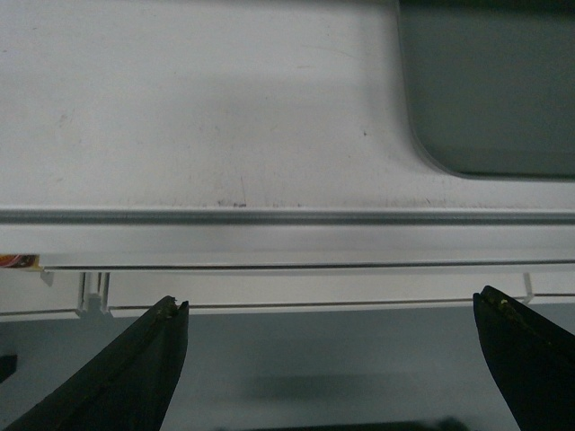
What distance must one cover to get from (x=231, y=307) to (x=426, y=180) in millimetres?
618

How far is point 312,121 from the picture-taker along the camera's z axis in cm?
19.8

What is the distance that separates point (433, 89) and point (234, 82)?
11.3 cm

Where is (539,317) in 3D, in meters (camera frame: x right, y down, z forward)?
(0.056, 0.022, 0.083)

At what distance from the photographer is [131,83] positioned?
0.633ft

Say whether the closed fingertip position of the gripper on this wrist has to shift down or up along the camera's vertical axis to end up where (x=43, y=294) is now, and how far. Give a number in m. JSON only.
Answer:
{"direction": "down", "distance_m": 0.115}

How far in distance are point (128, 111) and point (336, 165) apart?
0.11m

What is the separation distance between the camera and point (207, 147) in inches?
7.44

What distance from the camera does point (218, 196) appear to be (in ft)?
0.60

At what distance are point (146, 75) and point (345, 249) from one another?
0.14 metres

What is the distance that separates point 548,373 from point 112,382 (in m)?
0.09

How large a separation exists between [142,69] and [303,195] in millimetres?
111

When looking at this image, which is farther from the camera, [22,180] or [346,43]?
[346,43]

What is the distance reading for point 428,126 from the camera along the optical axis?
7.88 inches

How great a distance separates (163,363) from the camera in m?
0.09

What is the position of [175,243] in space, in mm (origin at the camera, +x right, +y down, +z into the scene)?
(-61, 10, 183)

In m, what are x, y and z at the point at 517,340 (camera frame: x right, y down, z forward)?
(0.051, 0.027, 0.084)

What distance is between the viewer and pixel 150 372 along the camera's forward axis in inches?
3.25

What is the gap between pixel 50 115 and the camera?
0.18m

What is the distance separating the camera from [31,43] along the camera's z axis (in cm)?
19.3

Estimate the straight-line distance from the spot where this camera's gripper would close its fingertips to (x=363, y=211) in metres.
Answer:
0.10

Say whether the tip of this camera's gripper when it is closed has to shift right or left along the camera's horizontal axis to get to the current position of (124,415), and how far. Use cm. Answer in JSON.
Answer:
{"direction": "left", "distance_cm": 4.4}

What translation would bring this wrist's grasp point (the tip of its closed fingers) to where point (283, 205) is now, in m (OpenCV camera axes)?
(-0.016, -0.032, 0.086)
